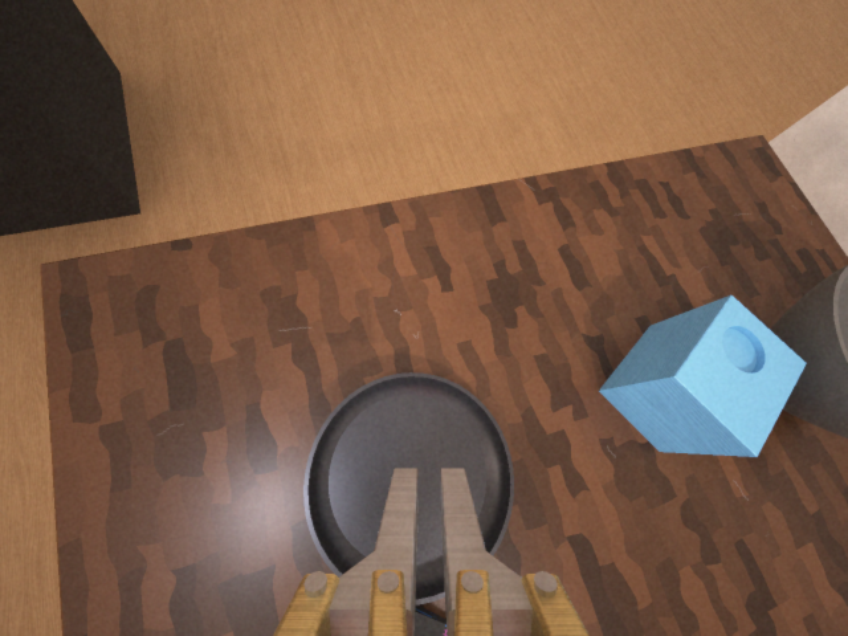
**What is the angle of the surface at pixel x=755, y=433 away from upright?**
90 deg

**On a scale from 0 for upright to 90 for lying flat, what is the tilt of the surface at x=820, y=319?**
13 deg

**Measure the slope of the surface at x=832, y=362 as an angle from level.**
77 deg

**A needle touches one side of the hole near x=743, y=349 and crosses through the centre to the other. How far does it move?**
1 inch

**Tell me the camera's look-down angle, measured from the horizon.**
69 deg

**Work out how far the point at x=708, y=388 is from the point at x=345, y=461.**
8 inches

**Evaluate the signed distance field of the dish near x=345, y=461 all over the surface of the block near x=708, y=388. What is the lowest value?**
3 inches

